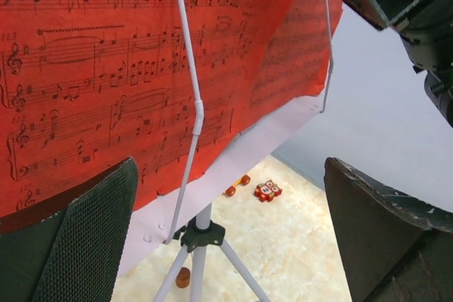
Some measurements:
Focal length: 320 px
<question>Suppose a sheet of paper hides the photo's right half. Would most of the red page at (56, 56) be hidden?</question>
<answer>no</answer>
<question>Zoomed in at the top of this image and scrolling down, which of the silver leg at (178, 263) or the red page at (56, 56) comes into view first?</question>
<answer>the red page</answer>
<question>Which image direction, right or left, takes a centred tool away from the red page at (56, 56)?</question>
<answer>right</answer>
